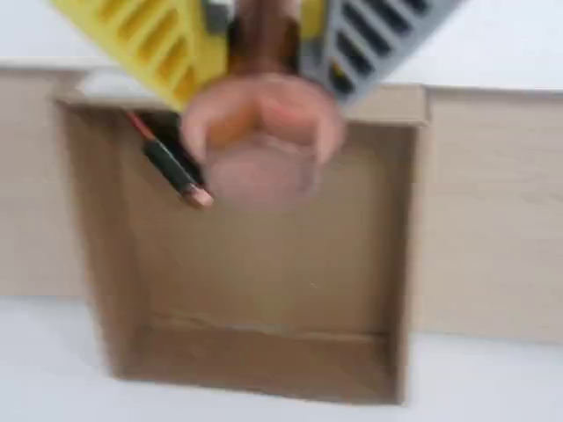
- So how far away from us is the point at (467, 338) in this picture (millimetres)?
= 380
